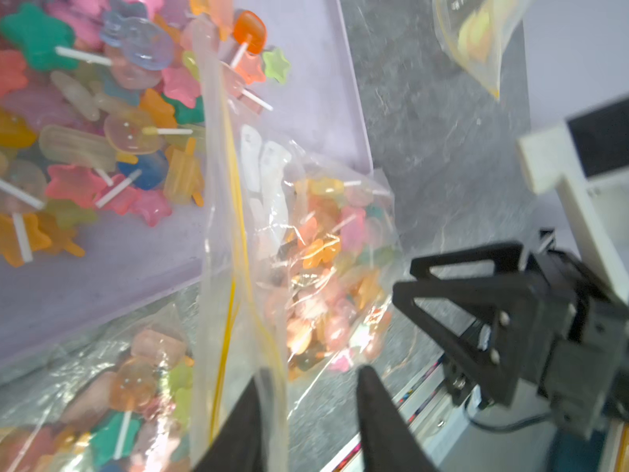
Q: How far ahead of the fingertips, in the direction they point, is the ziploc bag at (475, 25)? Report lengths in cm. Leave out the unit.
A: 26.3
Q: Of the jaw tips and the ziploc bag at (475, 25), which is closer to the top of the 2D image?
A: the ziploc bag at (475, 25)
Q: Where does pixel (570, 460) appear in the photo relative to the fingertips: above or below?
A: below
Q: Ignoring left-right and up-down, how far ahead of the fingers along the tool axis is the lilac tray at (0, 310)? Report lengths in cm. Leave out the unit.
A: 2.8
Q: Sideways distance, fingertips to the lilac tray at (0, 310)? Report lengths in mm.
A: left: 137
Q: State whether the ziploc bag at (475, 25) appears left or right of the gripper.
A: right
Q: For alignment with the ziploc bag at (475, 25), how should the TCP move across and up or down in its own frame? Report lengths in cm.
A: right: 16.8 and up: 14.2
